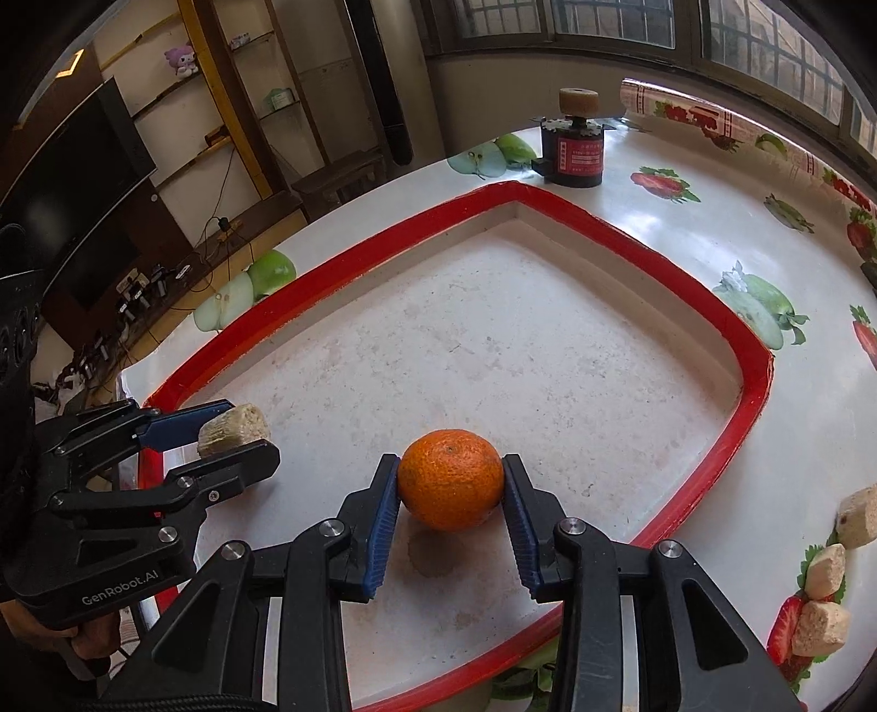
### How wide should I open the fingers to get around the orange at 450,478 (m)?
The real width of the orange at 450,478 is roughly 0.035 m.

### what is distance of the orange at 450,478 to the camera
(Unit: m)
The orange at 450,478 lies at roughly 0.101 m from the camera.

